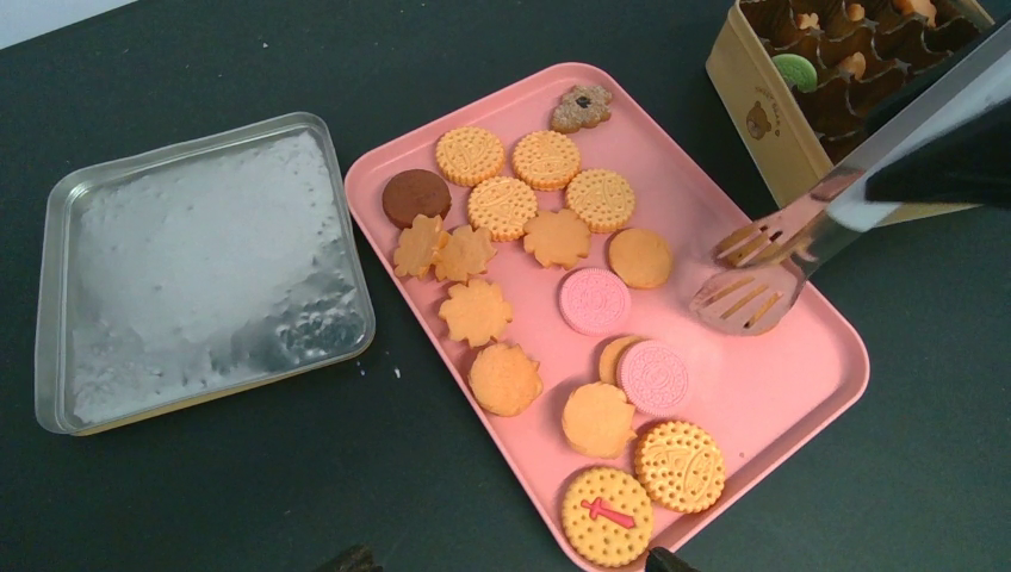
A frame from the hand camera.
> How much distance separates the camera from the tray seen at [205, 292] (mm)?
approximately 319 millimeters
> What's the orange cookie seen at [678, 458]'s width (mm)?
approximately 48 millimeters
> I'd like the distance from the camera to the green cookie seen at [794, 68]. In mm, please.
approximately 361 millimeters
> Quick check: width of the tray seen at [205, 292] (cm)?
approximately 18.8 centimeters
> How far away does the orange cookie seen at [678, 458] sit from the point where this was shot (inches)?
approximately 11.0 inches
